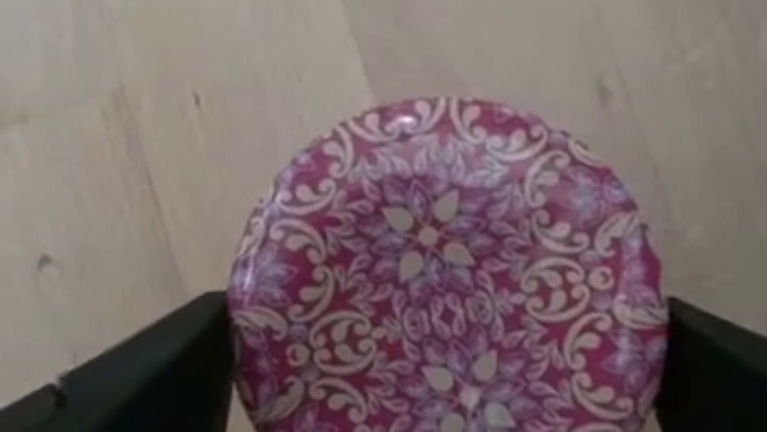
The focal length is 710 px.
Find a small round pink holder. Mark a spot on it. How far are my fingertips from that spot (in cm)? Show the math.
Where the fingertips would meet: at (448, 328), depth ≈ 10.9 cm
Small round pink holder: at (450, 308), depth ≈ 9.9 cm
Ahead = object depth - fingertip depth = 9.9 - 10.9 = -1.0 cm
Right of the fingertips ≈ -0.1 cm
Down from the fingertips ≈ -0.4 cm
Straight-line distance = √(ahead² + right² + down²) = √((-1.0)² + (-0.1)² + (-0.4)²) = 1.1 cm
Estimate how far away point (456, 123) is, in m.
0.100
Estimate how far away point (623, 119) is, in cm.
13.8
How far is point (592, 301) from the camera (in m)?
0.098
